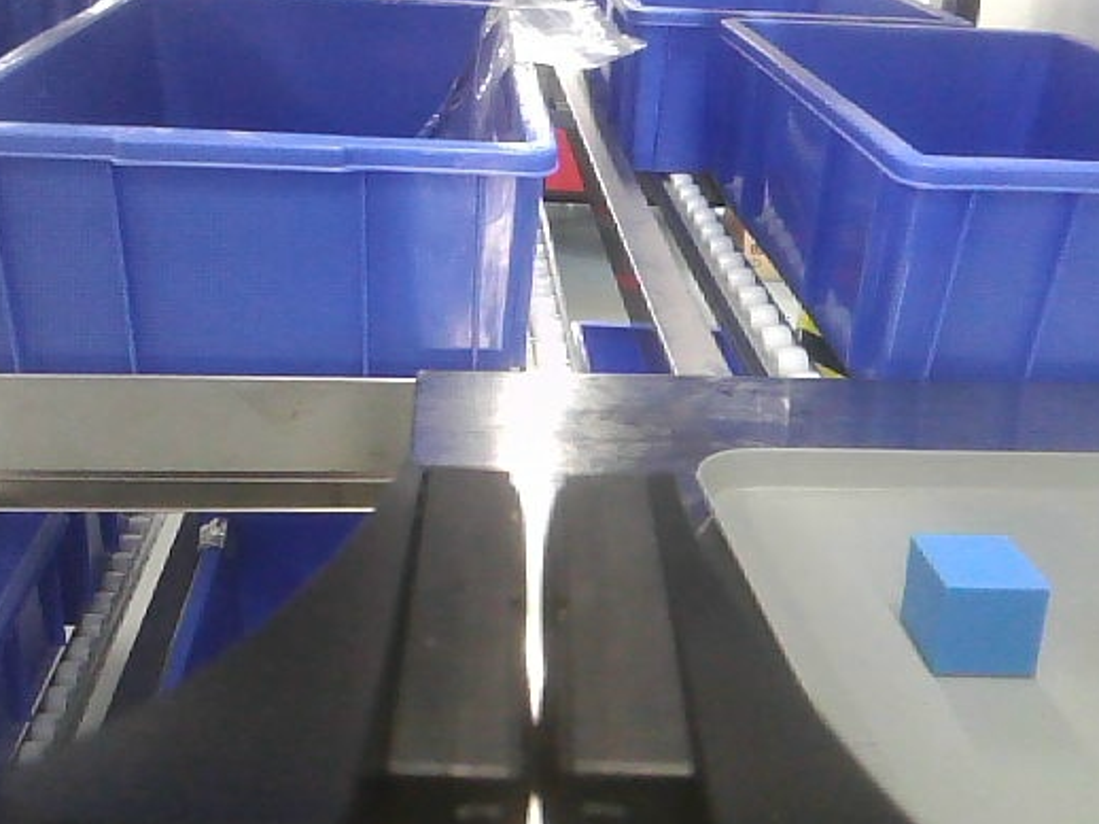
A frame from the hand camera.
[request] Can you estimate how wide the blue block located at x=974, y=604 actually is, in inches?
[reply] 1.9in
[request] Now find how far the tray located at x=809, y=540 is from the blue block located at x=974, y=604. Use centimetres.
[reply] 9.1cm
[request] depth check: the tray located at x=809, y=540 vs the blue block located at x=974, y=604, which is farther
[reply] the tray
